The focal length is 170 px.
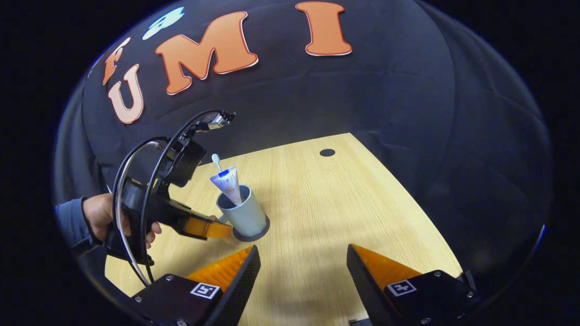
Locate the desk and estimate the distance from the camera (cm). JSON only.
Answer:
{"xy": [329, 205], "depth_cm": 36.1}

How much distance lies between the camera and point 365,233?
0.892ft

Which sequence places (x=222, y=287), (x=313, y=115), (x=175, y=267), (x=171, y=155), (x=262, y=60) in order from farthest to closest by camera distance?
(x=313, y=115) > (x=262, y=60) > (x=175, y=267) > (x=171, y=155) > (x=222, y=287)

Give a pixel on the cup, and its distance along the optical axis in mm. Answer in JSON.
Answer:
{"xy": [245, 215], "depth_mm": 296}

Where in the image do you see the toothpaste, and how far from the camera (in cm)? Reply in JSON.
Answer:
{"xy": [226, 184], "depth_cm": 26.8}

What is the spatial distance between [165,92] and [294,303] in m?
0.809

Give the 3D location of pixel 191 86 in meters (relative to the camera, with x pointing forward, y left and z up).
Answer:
(0.498, 0.348, 0.333)

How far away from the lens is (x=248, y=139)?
2.187ft

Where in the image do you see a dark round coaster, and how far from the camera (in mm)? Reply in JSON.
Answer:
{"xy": [253, 237], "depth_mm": 319}

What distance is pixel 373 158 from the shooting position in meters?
0.481

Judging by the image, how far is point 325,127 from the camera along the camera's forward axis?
0.640 metres

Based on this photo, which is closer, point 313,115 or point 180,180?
point 180,180

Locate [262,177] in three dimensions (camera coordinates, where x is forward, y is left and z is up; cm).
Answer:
(52.4, 8.4, -4.9)

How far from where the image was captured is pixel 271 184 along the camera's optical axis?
48.3 centimetres

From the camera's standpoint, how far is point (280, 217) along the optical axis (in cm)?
35.7

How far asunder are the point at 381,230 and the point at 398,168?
0.512m

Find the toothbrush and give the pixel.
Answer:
(215,160)

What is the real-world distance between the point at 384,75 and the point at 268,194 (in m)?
0.597

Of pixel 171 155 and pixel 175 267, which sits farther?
pixel 175 267

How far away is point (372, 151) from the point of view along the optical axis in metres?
0.674

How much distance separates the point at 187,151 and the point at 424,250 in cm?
41.7

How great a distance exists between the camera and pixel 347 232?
0.286 m

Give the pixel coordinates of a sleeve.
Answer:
[71,223]
